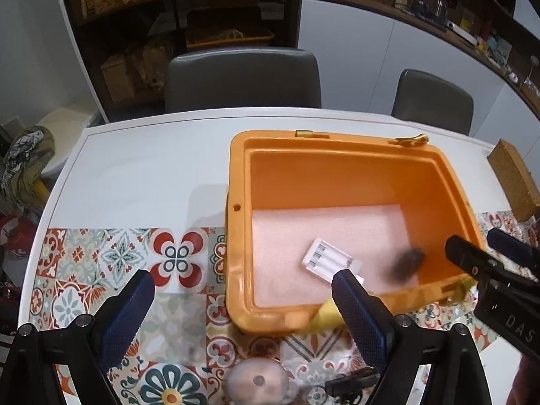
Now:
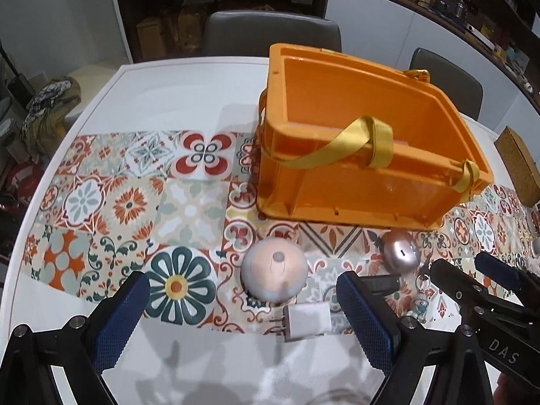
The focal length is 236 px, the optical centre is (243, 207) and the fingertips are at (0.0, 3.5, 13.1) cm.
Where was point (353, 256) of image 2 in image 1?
[335, 355]
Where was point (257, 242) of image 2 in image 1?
[238, 362]
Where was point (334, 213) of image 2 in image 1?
[313, 322]
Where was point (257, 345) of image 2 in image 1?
out of view
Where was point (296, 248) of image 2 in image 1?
[276, 365]
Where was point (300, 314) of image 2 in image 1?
out of view
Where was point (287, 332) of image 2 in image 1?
out of view
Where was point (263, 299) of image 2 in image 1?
out of view
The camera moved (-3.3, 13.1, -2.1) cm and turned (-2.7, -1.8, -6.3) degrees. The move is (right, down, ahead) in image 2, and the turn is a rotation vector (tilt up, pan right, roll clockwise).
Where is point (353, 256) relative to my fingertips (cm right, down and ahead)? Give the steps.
In image 1: (335, 355)
Lens distortion: too large to triangulate
Depth by eye: about 27.1 cm
Right of the camera: about 13.9 cm
Down from the camera: about 6.1 cm
From the fingertips = (right, down, depth) - fingertips = (13.9, 6.1, 27.1) - (0.0, 3.5, 13.1) = (13.9, 2.6, 14.0) cm
Between the fingers? no
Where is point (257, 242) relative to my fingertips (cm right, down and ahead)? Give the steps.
In image 1: (238, 362)
Lens distortion: too large to triangulate
Depth by eye: about 25.8 cm
Right of the camera = (x - centre x) * depth / focal length = (257 - 243) * 25.8 / 236 = 1.5 cm
Down from the camera = (y - centre y) * depth / focal length = (242 - 207) * 25.8 / 236 = 3.8 cm
From the fingertips = (right, down, depth) - fingertips = (1.5, 3.8, 25.8) - (0.0, 3.5, 13.1) = (1.5, 0.3, 12.7) cm
Between the fingers? no
